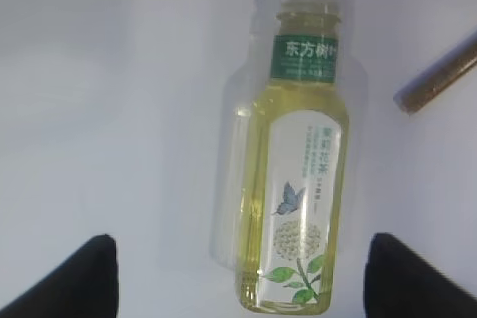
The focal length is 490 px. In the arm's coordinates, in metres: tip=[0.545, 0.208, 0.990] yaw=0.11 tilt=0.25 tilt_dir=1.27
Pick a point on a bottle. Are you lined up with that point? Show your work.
Bottle: pixel (298, 175)
Going straight down, the gripper lands at: (205, 141)
Gap right in the picture ≈ 0.052 m
Gap up in the picture ≈ -0.012 m
Picture right, in the arm's axes = (cos(yaw), sin(yaw)) = (cos(0.11), sin(0.11)) = (0.994, 0.110)
Picture up, in the arm's axes = (-sin(yaw), cos(yaw)) = (-0.110, 0.994)
Move = gap right * picture right + gap up * picture up = 0.052 * (0.994, 0.110) + (-0.012) * (-0.110, 0.994) = (0.053, -0.006) m
New position = tip + move = (0.545, 0.208) + (0.053, -0.006) = (0.598, 0.202) m
Distance to move = sqrt(0.053^2 + (-0.006)^2) = 0.053 m
Lined up (within 0.02 m)? 0.053 >= 0.02, so no
